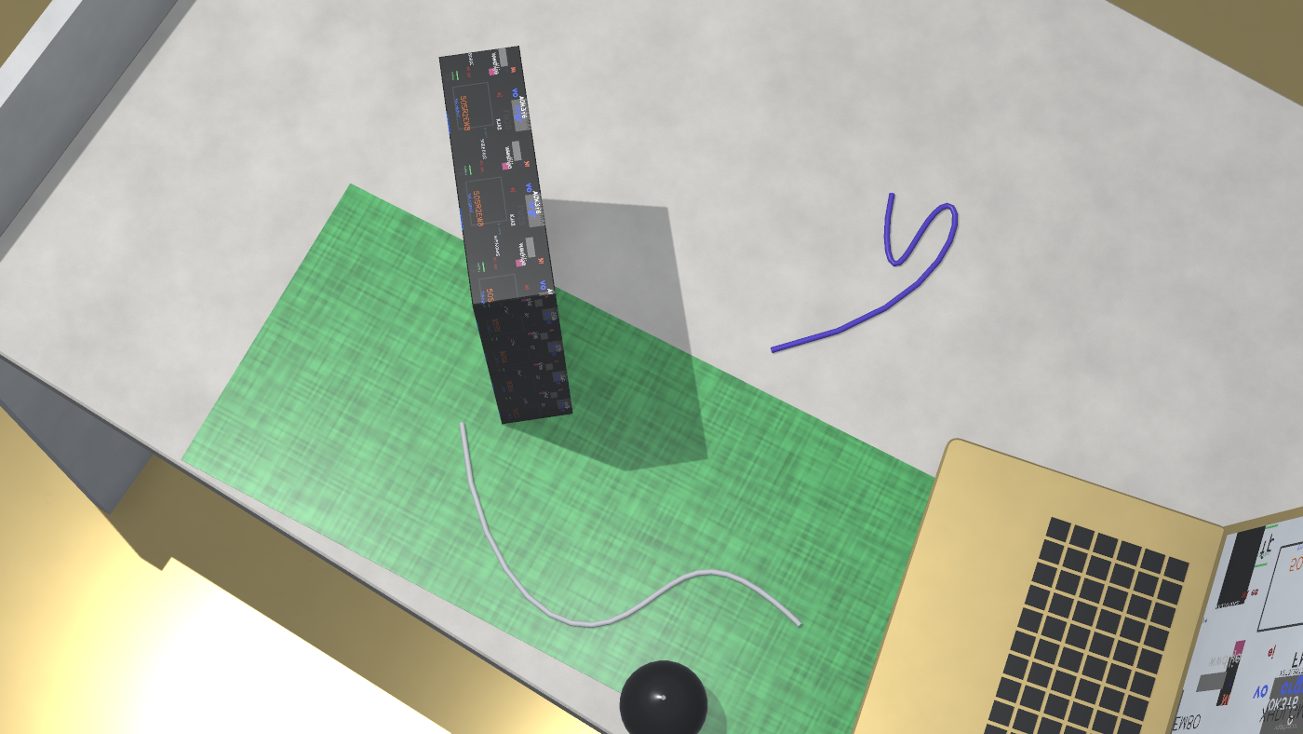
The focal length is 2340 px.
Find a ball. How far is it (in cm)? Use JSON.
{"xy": [664, 700], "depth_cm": 173.0}
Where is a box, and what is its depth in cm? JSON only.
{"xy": [505, 233], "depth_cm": 160.5}
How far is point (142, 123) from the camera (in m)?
1.948
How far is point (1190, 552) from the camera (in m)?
1.817
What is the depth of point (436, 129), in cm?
194.4
